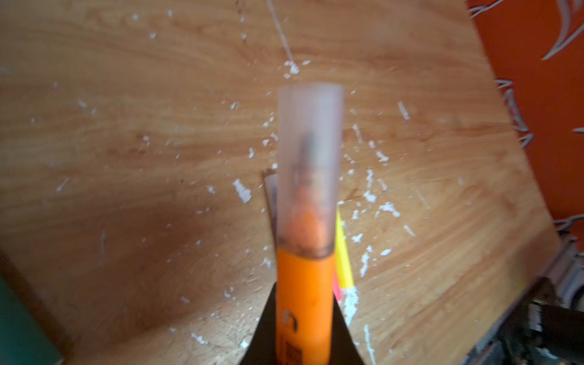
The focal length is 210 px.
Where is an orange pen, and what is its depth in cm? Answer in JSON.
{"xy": [309, 104], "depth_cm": 4.5}
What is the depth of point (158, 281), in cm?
13.5
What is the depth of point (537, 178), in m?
0.50
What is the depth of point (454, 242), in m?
0.28
